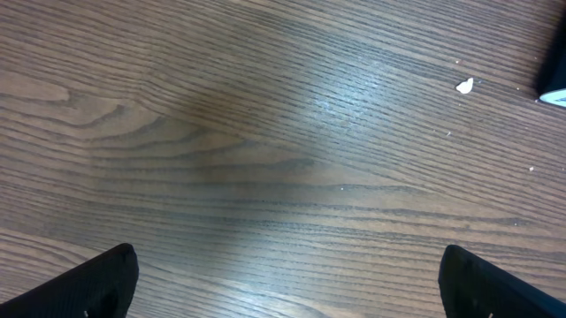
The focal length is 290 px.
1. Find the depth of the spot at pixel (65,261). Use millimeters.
235 mm.
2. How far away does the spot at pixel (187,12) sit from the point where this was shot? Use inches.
7.7 in.
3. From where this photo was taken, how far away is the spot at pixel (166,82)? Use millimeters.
206 mm.
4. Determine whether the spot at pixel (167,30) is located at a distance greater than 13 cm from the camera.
Yes.
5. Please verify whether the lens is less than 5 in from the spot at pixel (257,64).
No.
